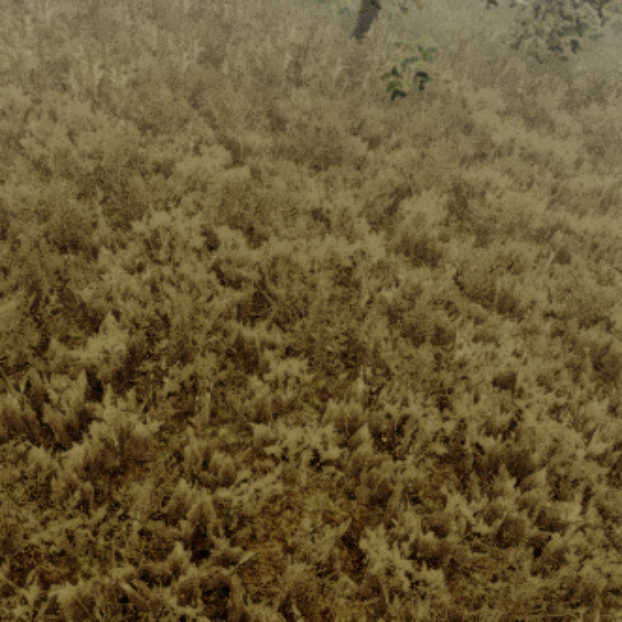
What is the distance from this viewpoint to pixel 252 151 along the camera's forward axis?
24.0ft

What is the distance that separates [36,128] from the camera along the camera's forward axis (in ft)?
22.0

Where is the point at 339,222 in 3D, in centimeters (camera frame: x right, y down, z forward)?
(31, -91, 615)

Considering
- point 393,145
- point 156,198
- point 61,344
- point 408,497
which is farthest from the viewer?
point 393,145

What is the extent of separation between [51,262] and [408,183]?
13.1 ft

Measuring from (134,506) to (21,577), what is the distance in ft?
2.33

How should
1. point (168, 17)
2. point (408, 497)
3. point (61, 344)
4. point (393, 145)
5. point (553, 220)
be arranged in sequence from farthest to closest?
point (168, 17)
point (393, 145)
point (553, 220)
point (61, 344)
point (408, 497)

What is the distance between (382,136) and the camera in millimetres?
8107

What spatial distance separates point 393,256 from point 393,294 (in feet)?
1.69

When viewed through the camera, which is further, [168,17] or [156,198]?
[168,17]

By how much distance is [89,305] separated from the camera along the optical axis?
497cm

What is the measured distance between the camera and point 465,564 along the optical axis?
381 centimetres

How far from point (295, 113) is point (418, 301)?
4.01m

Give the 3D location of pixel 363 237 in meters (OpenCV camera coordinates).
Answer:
(0.55, -0.74, 6.06)

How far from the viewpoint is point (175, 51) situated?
26.4 ft

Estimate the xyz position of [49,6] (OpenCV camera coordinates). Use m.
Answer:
(-3.77, -4.44, 9.11)

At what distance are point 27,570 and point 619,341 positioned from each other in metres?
4.92

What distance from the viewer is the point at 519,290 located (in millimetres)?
5454

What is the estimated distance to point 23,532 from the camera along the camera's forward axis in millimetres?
3362

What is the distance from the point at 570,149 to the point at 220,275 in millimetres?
4870

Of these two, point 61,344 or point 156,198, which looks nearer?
point 61,344

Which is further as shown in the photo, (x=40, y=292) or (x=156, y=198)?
(x=156, y=198)

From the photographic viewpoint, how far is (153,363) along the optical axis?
440 centimetres
